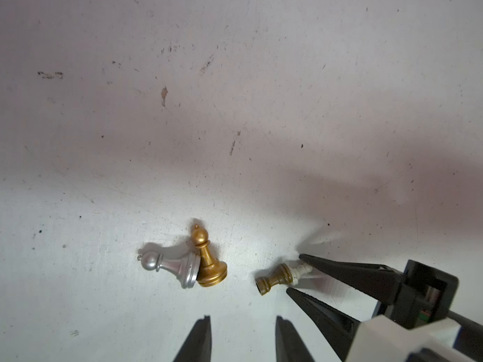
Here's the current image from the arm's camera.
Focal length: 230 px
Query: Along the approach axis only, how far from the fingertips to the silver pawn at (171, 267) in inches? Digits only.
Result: 2.7
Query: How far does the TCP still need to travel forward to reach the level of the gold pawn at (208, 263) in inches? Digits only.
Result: 2.9
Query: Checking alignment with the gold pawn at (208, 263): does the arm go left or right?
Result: left
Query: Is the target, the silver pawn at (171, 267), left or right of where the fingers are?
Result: left
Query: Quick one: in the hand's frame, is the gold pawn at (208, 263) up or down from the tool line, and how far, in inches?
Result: 1.2 down
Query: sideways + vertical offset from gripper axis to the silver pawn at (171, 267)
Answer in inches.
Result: 2.0 to the left, 1.2 down
